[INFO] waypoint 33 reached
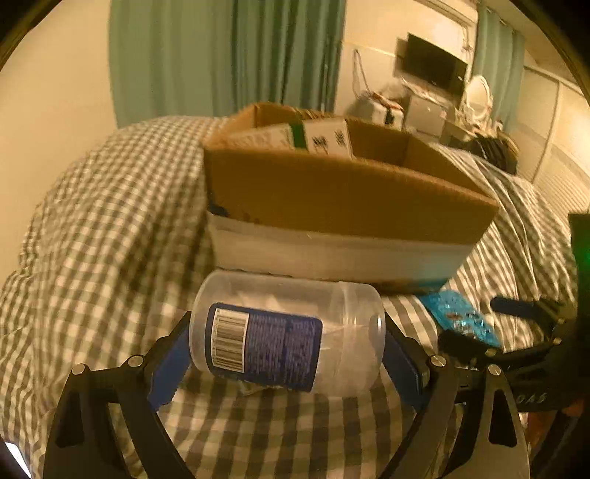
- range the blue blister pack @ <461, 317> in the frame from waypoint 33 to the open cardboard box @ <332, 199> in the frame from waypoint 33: 0.163 m
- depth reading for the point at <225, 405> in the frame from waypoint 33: 0.122 m
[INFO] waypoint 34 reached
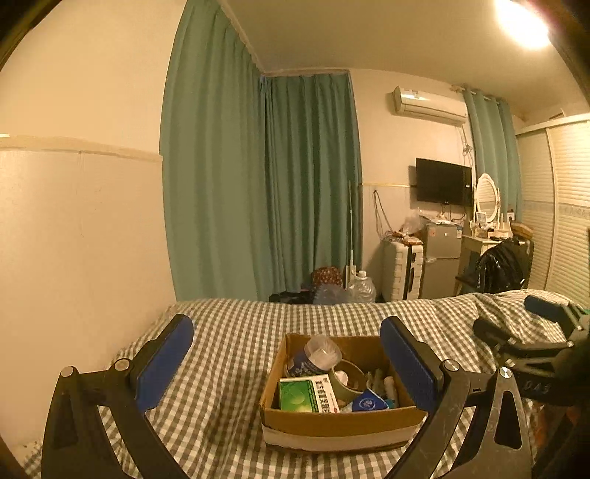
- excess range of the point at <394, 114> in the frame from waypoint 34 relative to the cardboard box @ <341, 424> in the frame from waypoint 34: 1.660 m
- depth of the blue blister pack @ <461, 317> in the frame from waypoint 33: 0.152 m
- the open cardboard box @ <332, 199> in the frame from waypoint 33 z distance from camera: 0.114 m
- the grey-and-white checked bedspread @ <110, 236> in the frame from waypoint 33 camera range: 0.171 m
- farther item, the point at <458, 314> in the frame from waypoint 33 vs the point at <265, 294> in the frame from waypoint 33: the point at <458, 314> in the frame from waypoint 33
